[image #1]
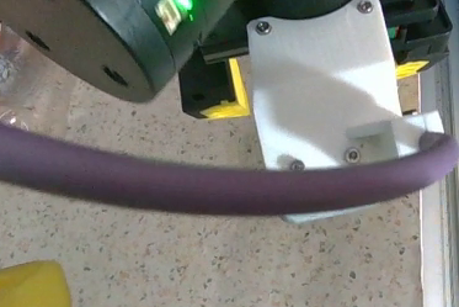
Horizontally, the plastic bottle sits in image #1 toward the left.
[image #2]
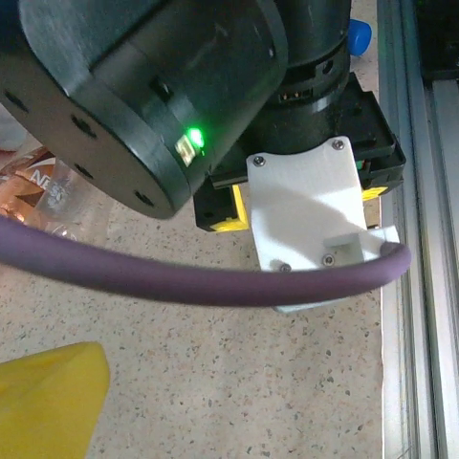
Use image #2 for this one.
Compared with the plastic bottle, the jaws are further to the right in the image.
